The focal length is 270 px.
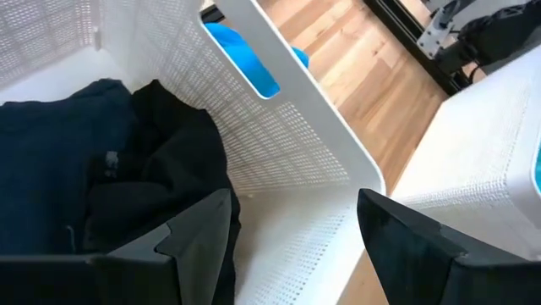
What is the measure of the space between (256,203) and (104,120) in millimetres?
173

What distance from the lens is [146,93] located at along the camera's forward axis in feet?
0.757

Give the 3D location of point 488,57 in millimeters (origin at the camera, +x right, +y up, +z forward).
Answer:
(434, 197, 545)

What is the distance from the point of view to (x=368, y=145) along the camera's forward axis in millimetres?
500

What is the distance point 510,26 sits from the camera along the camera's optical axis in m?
0.491

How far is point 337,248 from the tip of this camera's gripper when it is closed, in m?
0.098

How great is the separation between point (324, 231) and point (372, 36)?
1.718 feet

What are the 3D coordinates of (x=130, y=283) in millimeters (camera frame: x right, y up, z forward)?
(-22, -20, 42)

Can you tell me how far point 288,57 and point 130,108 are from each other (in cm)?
13.9

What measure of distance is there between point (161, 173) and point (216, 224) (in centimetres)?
11.6

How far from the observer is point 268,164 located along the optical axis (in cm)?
28.1

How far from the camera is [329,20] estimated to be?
0.550 m

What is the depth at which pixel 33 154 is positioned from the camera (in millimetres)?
167

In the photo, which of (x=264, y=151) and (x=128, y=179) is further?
(x=264, y=151)

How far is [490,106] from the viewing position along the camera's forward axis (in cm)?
45.0

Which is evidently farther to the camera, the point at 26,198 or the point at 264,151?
the point at 264,151

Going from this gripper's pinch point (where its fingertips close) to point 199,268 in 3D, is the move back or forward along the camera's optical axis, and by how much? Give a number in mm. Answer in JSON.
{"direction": "back", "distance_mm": 38}

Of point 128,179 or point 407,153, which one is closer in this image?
point 128,179

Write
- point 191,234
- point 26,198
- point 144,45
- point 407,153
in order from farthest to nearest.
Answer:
1. point 407,153
2. point 144,45
3. point 26,198
4. point 191,234

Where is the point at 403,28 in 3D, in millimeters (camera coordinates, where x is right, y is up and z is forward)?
(298, 288, 617)

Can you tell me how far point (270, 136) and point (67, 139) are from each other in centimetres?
15.1

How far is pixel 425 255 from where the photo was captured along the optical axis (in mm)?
67

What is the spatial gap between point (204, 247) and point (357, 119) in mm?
477

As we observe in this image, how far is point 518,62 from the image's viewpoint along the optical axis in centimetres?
48.5

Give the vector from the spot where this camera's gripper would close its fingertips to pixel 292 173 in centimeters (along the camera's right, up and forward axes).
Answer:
(0.9, 0.2, 15.7)

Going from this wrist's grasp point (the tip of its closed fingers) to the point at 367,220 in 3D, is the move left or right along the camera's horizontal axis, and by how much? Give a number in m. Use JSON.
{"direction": "right", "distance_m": 0.023}

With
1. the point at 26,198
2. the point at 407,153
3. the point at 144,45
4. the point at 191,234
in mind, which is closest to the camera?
the point at 191,234
